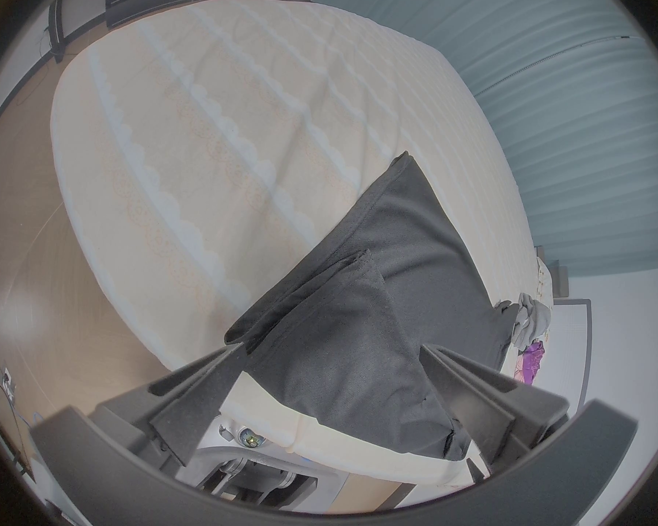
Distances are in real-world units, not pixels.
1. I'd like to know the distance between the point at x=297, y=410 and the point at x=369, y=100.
The segment joining the point at x=297, y=410 and the point at x=369, y=100 has a length of 15.1 in.
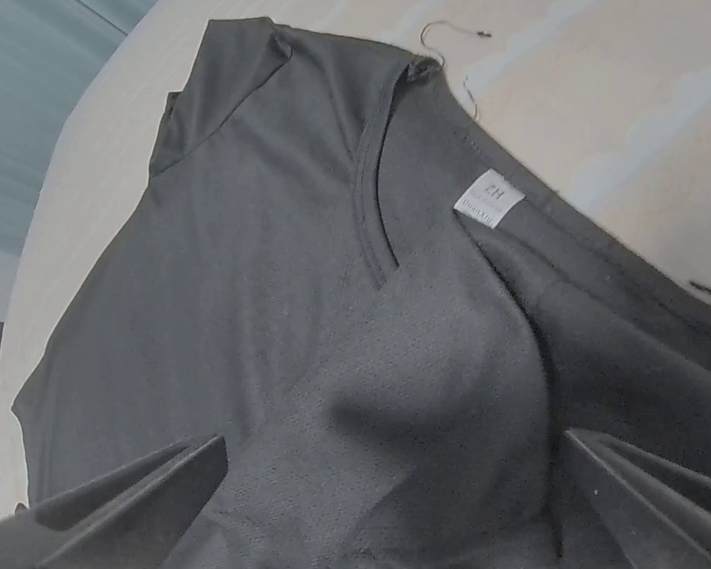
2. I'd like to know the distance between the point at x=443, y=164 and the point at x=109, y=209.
The segment joining the point at x=443, y=164 and the point at x=109, y=209 has a length of 15.4 in.
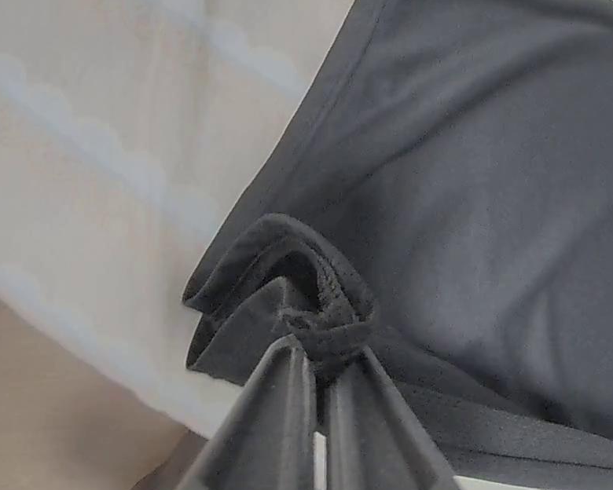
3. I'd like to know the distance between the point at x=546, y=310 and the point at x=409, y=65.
The segment joining the point at x=546, y=310 and the point at x=409, y=65 has a length of 6.1 in.
